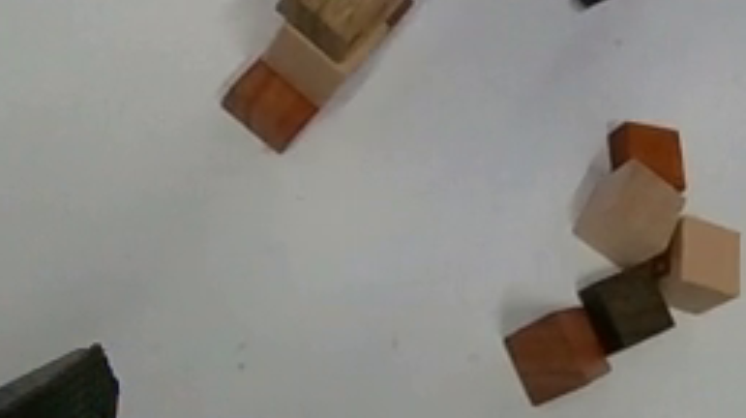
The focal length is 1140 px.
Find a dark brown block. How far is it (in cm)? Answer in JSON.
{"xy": [558, 358], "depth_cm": 43.7}
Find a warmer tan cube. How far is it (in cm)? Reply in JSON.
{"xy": [701, 280], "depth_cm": 46.8}
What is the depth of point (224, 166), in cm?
42.4
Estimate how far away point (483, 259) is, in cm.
45.9
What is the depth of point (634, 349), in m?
0.478
